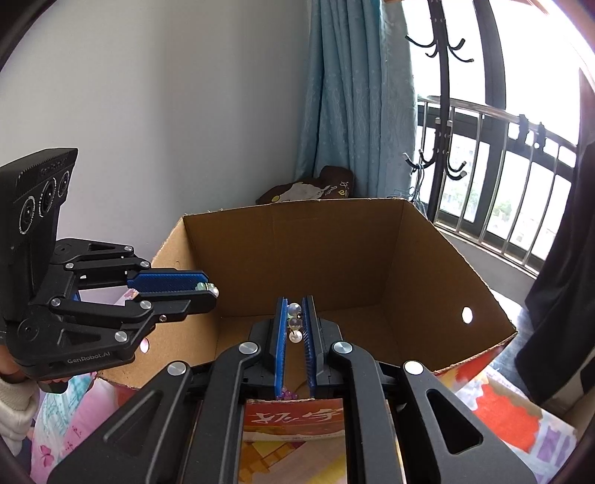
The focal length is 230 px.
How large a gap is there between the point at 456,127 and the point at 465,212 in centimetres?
38.3

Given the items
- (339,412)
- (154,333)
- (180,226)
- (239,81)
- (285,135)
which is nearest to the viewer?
(339,412)

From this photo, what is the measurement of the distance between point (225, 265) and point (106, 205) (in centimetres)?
68.1

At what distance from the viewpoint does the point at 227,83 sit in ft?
2.455

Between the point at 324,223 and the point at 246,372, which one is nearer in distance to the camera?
the point at 246,372

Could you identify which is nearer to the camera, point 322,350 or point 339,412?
point 322,350

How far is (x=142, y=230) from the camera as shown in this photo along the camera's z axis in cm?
77.4

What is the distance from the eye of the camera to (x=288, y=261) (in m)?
0.330

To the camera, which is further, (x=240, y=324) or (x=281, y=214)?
(x=240, y=324)

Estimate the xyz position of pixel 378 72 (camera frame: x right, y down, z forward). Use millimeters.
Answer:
(325, -667, 622)

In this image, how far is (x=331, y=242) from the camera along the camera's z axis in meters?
0.315

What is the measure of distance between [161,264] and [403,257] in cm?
31.4

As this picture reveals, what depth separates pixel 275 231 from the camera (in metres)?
0.301

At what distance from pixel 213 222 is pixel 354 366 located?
265mm

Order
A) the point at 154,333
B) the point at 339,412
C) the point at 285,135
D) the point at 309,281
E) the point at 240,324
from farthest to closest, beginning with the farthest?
1. the point at 285,135
2. the point at 240,324
3. the point at 309,281
4. the point at 154,333
5. the point at 339,412

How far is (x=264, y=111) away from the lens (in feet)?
3.026

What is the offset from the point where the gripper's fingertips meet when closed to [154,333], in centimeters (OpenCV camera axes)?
(-13.8, 4.7, 5.9)

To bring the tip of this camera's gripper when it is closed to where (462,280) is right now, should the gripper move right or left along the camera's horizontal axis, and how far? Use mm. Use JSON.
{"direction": "right", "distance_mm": 161}

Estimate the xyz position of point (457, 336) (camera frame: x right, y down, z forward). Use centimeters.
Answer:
(16.6, 8.6, 17.4)

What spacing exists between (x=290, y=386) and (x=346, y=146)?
967 millimetres

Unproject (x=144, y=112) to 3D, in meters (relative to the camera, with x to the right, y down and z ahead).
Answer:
(-0.530, -0.492, 0.587)

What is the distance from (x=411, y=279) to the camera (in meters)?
0.279

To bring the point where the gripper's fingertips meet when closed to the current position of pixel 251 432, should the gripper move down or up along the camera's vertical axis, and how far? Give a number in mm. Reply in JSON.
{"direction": "down", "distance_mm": 137}

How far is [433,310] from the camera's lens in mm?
226

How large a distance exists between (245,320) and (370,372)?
356mm

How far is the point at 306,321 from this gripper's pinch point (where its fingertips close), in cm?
3.2

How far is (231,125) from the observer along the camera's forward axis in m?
0.859
